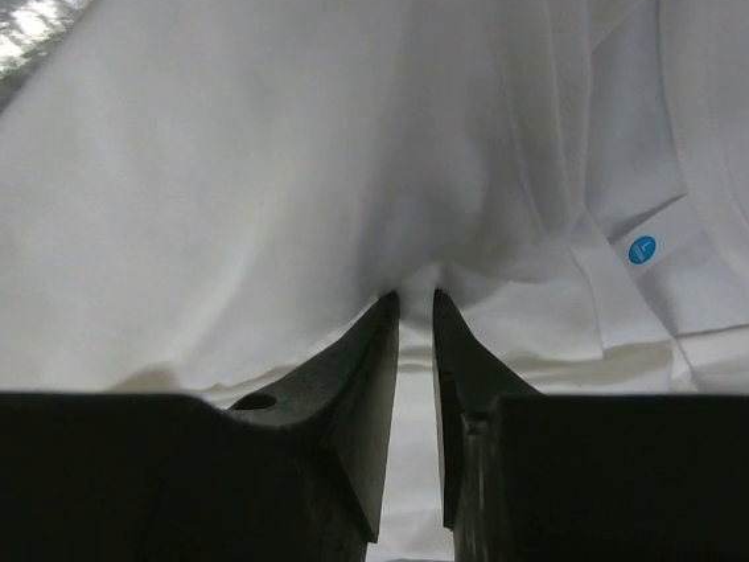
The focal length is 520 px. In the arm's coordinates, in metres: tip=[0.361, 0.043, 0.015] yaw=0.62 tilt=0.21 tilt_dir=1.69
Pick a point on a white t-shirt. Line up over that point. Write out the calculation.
White t-shirt: at (295, 124)
Going straight down, the gripper lands at: (414, 305)
Error right in the image: about -0.024 m
Error up in the image: about 0.058 m
Image right, in the arm's axes = (cos(yaw), sin(yaw)) = (cos(0.62), sin(0.62)) = (0.814, 0.581)
Image up, in the arm's axes = (-sin(yaw), cos(yaw)) = (-0.581, 0.814)
Move = error right * image right + error up * image up = -0.024 * (0.814, 0.581) + 0.058 * (-0.581, 0.814) = (-0.053, 0.033) m
New position = tip + move = (0.361, 0.043) + (-0.053, 0.033) = (0.308, 0.076) m
Distance to move = sqrt((-0.053)^2 + 0.033^2) = 0.062 m
Lined up to begin with (within 0.02 m)? 0.062 >= 0.02, so no
